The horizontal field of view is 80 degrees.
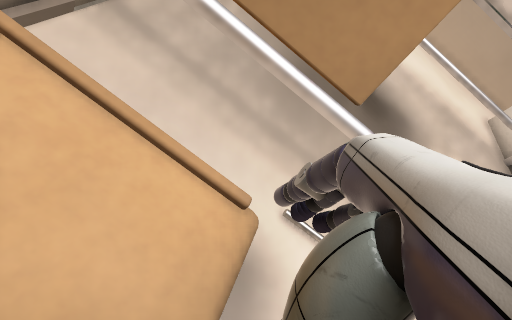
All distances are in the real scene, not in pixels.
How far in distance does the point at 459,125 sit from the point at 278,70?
77.9cm

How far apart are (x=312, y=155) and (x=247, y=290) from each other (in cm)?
19.6

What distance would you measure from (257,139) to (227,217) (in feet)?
0.754

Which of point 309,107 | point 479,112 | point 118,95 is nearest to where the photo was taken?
point 118,95

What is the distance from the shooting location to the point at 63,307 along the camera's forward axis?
7.5 cm

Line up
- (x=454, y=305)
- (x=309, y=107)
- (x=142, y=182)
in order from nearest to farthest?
(x=454, y=305) < (x=142, y=182) < (x=309, y=107)

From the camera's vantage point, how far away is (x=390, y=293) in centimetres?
7.2

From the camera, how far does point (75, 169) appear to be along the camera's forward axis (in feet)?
0.309

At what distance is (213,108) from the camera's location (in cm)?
32.8

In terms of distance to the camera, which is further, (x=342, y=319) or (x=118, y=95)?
(x=118, y=95)

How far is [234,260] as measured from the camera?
0.352 ft

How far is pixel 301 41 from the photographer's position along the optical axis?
0.330 ft

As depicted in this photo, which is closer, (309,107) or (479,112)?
(309,107)

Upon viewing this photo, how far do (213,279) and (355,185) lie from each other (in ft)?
0.186

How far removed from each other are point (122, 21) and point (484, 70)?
1.425m

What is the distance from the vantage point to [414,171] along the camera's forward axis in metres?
0.082

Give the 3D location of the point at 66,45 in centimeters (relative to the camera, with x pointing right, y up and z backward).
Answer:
(-16.7, 10.1, -26.8)

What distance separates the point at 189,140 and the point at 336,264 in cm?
22.7

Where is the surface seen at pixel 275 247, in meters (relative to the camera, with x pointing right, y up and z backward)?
(0.017, -0.078, -0.273)

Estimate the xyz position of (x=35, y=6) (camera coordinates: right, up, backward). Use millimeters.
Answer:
(-780, 543, -1077)

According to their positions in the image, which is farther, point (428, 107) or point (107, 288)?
point (428, 107)

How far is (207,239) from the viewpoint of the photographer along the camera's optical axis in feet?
0.347

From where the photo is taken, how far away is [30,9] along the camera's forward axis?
1.058 metres
